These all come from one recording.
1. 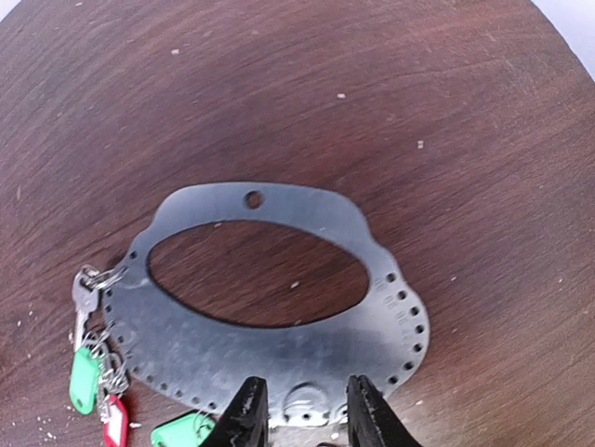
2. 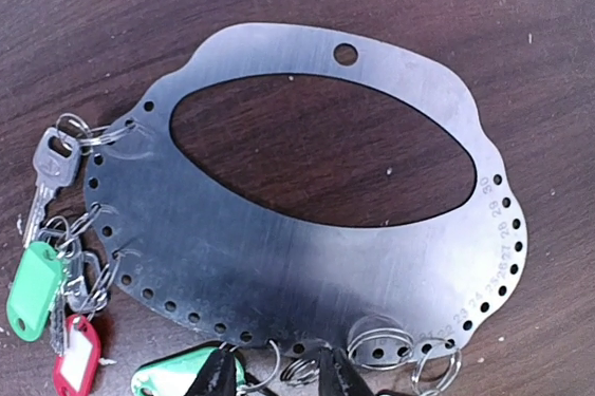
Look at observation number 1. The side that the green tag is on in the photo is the left.
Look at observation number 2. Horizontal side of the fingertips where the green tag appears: left
